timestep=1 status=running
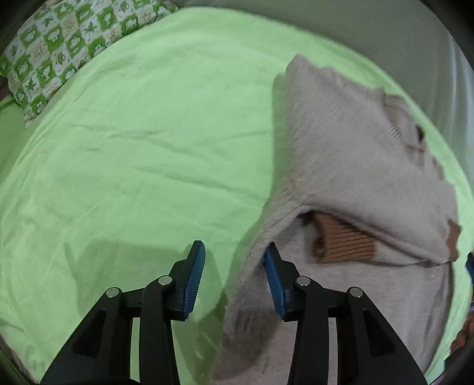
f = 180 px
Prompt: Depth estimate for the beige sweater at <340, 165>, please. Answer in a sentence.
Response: The beige sweater at <340, 165> has a depth from the camera of 5.2 in.

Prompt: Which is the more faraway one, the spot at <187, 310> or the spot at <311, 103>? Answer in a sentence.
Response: Checking the spot at <187, 310> against the spot at <311, 103>, the farther from the camera turns out to be the spot at <311, 103>.

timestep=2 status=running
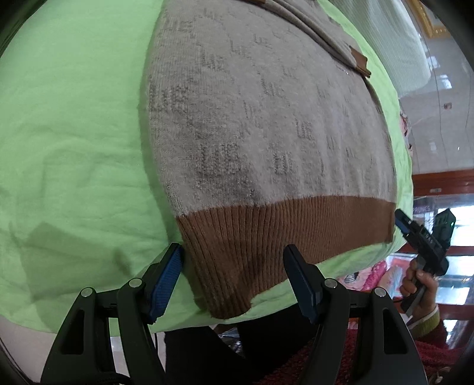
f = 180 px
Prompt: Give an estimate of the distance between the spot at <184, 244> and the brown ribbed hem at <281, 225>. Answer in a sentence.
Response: The brown ribbed hem at <281, 225> lies at a distance from the spot at <184, 244> of about 3.1 in.

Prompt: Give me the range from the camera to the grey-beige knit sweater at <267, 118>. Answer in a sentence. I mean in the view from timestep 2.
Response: The distance from the camera to the grey-beige knit sweater at <267, 118> comes out to 5.6 in.

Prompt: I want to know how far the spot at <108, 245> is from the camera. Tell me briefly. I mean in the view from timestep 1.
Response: The camera depth at the spot at <108, 245> is 4.5 in.

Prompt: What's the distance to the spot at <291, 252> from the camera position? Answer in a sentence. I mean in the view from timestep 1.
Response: Measured from the camera, the spot at <291, 252> is 5.0 in away.

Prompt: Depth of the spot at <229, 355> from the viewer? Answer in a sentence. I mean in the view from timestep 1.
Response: The distance from the camera to the spot at <229, 355> comes out to 3.9 in.

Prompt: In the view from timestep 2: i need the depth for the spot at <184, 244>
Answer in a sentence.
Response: The picture puts the spot at <184, 244> at a depth of 4.4 in.

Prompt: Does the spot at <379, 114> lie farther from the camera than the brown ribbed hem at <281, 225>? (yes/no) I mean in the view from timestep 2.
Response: yes

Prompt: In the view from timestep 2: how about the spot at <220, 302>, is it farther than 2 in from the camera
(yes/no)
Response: yes

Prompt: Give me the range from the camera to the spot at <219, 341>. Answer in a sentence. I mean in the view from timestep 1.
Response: The distance between the lens and the spot at <219, 341> is 4.1 in.

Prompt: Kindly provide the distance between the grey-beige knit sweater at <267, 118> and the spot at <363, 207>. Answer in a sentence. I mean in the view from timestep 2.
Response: A string stretched from the grey-beige knit sweater at <267, 118> to the spot at <363, 207> would measure 7.8 in.

